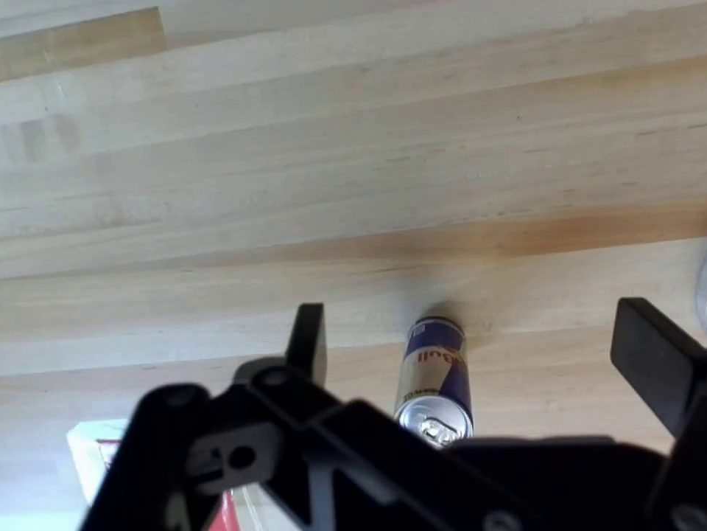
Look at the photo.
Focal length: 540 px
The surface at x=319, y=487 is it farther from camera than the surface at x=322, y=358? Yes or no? No
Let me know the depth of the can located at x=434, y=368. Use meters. It's 0.385 metres away.
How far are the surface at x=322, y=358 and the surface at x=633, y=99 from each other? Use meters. Just about 0.359 metres.
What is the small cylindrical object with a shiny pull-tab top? A Red Bull can
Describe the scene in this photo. A robot gripper with dark, open fingers is positioned over a wooden surface, with a blue and silver drink can between them. A white and red item is partly visible at the lower left, and the edge of something pale shows at the right side. Most of the rest of the surface is empty.
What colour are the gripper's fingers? Black
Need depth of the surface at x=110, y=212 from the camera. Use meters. 0.494 metres.
